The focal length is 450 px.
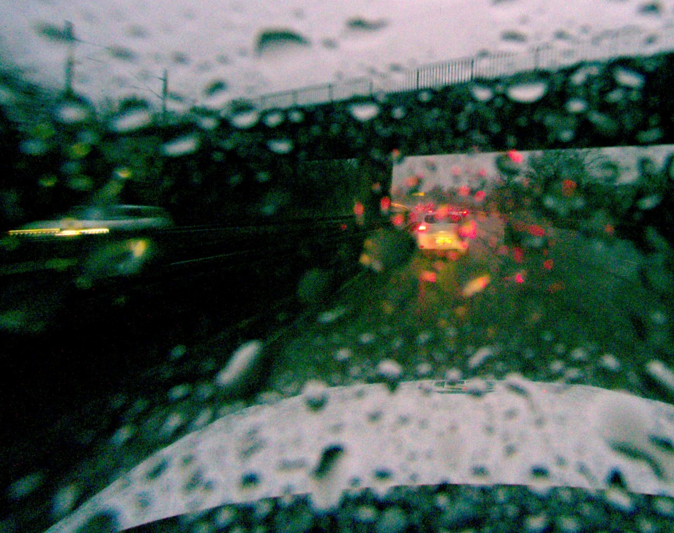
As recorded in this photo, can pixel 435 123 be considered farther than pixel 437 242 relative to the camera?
Yes

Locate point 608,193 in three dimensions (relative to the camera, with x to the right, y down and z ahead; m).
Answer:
(21.95, -5.59, 32.84)

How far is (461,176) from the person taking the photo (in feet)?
43.2

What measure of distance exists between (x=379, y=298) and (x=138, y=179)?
105ft

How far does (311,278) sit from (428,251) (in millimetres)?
4894

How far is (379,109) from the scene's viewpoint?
66.4ft

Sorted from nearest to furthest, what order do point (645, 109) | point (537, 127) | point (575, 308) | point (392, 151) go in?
point (575, 308) → point (645, 109) → point (537, 127) → point (392, 151)

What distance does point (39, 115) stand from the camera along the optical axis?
2834cm

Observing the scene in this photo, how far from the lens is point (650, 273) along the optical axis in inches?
365

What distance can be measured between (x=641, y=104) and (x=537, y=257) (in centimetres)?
735

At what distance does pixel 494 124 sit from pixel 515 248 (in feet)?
17.0

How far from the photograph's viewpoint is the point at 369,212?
77.6 ft

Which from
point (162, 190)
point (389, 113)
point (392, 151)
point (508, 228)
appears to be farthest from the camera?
point (162, 190)

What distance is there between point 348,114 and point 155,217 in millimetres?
9318

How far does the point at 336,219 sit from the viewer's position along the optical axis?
69.0 ft

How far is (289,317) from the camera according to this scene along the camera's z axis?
6978 mm

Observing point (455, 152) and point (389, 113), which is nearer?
point (389, 113)

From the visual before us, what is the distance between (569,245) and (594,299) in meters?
11.7

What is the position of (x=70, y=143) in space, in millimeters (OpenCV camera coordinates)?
(-14434, -7014, 29344)

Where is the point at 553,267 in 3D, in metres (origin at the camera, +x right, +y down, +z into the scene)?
(8.93, 0.18, 17.58)

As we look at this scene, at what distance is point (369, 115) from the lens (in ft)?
70.0

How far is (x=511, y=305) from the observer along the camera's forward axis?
6.85 meters

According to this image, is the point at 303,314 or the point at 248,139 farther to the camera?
the point at 248,139
